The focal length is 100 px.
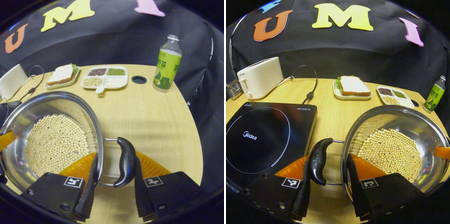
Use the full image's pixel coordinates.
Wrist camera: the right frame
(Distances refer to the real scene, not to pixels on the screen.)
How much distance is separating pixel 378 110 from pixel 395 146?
107 millimetres

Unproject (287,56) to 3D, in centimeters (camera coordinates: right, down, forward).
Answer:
(-27.5, -35.2, 42.0)

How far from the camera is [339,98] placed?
32.8 centimetres

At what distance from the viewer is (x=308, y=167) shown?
0.101 meters

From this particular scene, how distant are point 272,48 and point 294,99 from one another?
0.439 m

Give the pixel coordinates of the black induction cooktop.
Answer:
[260,137]

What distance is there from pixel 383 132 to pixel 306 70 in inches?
19.81

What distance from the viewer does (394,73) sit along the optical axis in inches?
19.15

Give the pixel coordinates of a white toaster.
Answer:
(260, 78)

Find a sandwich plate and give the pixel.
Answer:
[353, 88]

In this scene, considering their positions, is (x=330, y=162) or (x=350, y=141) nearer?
(x=350, y=141)

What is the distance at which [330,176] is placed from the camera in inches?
5.95

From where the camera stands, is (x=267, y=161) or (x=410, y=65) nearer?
(x=267, y=161)

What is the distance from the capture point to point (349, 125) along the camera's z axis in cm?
24.9

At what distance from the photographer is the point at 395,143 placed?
0.193m

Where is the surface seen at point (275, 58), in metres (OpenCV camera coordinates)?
(-0.280, -0.279, 0.323)

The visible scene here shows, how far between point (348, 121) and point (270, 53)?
2.021 ft

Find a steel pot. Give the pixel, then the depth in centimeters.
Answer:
(415, 124), 20.0 centimeters

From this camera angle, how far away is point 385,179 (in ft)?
0.215

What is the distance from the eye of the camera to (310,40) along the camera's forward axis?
1.211 feet

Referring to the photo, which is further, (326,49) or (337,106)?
(326,49)
